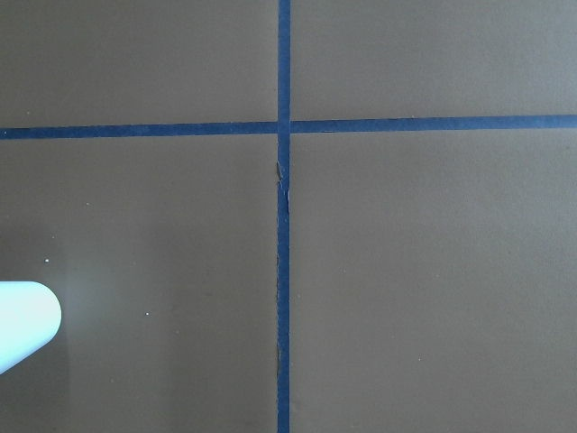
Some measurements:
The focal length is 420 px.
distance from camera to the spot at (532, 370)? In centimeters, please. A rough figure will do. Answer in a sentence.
Along the camera's viewing axis, the spot at (532, 370) is 33 cm out.
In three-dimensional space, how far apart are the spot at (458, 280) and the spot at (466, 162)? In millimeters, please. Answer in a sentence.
From the spot at (458, 280) to the spot at (466, 162) it is 94 mm.
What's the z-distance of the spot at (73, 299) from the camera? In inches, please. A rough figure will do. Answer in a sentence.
From the lens, the spot at (73, 299) is about 14 in away.
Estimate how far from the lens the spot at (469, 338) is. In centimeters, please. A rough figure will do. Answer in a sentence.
In this image, the depth of the spot at (469, 338) is roughly 33 cm.
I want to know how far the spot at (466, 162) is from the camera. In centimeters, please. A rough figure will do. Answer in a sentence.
Relative to the camera, the spot at (466, 162) sits at a depth of 33 cm.
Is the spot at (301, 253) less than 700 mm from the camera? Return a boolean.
True
